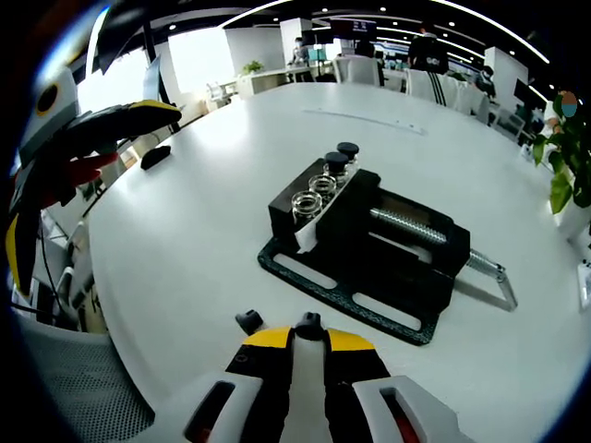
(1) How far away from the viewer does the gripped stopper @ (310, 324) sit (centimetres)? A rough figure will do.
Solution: Close to 11 cm.
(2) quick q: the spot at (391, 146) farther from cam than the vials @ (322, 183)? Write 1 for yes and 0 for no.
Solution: 1
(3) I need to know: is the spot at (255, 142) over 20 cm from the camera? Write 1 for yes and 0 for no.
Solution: 1
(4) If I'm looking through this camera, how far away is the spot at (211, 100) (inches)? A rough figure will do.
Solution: The spot at (211, 100) sits about 125 in away.
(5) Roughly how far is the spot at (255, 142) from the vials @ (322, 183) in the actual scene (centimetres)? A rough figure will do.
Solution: Somewhere around 25 cm.
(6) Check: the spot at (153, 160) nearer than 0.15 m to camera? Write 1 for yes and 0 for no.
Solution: 0
